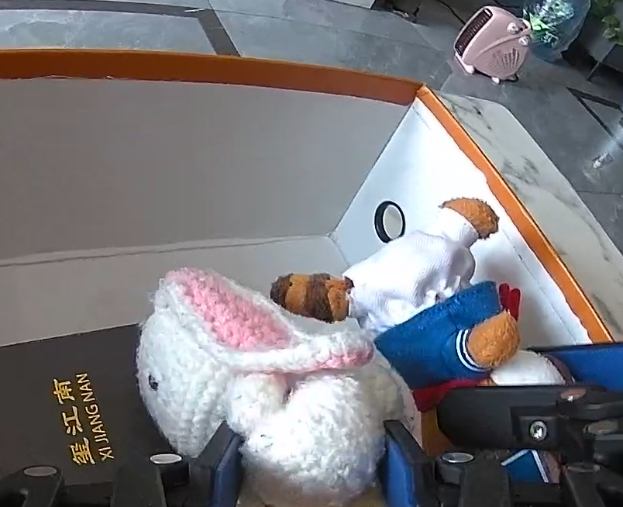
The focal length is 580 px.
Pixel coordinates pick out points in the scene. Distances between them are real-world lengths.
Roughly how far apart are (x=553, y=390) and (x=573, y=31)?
2.631 meters

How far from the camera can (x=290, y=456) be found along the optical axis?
0.120m

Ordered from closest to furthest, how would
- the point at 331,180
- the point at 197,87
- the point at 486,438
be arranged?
1. the point at 486,438
2. the point at 197,87
3. the point at 331,180

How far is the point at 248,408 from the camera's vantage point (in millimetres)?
132

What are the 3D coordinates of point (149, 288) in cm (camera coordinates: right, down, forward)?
(-8.0, 1.7, 27.7)

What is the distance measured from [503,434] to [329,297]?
7.8 centimetres

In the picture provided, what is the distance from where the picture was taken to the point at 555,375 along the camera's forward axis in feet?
0.554

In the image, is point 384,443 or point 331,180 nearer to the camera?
point 384,443

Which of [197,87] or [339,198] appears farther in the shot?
[339,198]

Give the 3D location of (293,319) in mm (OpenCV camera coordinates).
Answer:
(-5, 18, 157)

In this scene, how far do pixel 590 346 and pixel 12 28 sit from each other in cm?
126.4

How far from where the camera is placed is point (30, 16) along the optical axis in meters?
1.114

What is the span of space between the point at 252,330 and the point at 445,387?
6.6 centimetres

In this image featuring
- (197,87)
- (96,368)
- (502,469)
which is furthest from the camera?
(197,87)

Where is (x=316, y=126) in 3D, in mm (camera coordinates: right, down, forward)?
(2, -60, 272)

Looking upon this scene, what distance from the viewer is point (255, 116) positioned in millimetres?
251

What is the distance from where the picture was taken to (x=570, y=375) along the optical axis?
191mm

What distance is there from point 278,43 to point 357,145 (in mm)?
1233

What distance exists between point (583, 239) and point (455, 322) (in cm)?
39.5

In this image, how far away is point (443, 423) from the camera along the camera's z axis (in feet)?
0.561

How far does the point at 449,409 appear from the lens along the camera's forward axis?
0.168 meters

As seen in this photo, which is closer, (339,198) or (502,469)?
(502,469)

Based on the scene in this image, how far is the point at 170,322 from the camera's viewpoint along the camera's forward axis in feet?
0.533
